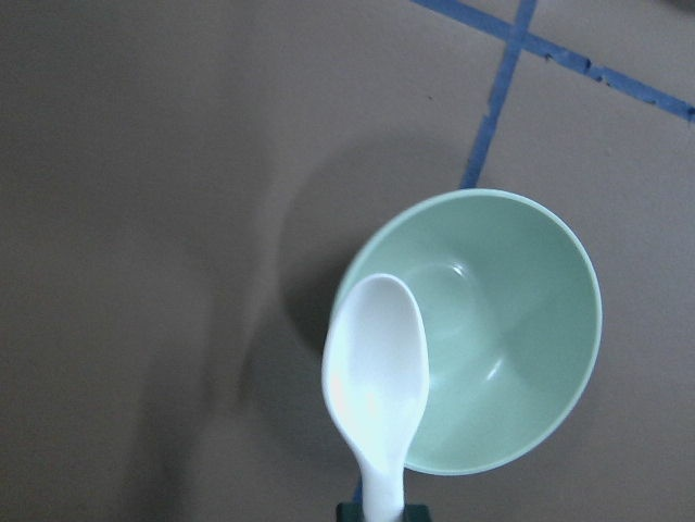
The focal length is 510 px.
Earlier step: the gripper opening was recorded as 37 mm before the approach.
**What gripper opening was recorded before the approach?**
The recorded gripper opening was 37 mm.

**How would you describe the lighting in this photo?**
Dim, with soft shadows

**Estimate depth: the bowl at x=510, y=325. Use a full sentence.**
Along the camera's viewing axis, the bowl at x=510, y=325 is 279 mm out.

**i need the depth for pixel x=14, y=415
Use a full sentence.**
Pixel x=14, y=415 sits 249 mm from the camera.

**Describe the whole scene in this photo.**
A white spoon is seen from above, over the edge of an empty pale green bowl. The bowl sits on a plain grey-brown surface marked with crossing strips of blue tape. Soft shadows fall to the left of the bowl.

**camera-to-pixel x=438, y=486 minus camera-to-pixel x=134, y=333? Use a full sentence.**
From the viewpoint, pixel x=438, y=486 is farther than pixel x=134, y=333 by approximately 47 mm.

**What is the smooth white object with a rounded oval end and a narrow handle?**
It is a white spoon.

